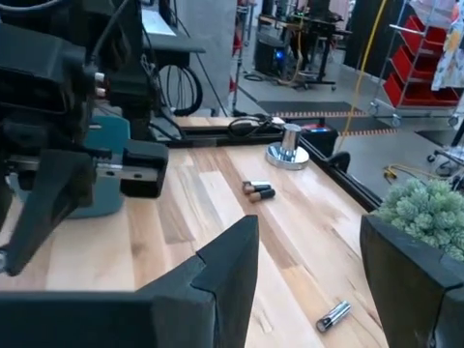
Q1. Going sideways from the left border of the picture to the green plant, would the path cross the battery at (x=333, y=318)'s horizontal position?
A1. yes

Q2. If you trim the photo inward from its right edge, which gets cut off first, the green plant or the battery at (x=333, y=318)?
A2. the green plant

